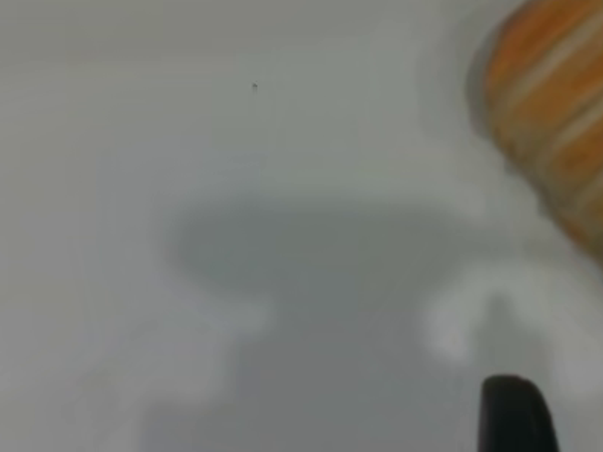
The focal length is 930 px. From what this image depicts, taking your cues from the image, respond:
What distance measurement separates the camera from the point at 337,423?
0.313 m

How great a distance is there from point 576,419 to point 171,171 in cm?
16.2

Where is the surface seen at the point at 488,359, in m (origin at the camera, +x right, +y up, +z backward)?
(0.064, -0.046, -0.314)

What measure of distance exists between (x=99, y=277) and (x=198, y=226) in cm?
3.7

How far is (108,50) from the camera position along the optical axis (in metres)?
0.331

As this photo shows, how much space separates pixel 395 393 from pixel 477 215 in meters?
0.068

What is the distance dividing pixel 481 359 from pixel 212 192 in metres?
0.109

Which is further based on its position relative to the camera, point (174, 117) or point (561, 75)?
point (174, 117)

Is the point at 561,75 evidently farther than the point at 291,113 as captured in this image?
No

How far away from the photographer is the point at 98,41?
1.088 feet

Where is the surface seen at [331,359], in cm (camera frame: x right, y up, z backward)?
(1.0, -4.6, -31.5)

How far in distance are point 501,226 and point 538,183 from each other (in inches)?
0.76

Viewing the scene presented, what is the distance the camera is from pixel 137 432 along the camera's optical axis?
1.028ft

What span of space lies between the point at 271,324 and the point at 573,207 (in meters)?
0.108

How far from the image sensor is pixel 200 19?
1.090ft

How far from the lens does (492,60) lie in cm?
30.4

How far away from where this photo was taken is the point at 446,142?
1.065ft

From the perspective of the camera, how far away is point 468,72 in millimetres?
328

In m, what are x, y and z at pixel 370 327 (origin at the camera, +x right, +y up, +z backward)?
(0.024, -0.035, -0.317)

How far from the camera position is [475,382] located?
1.029 ft
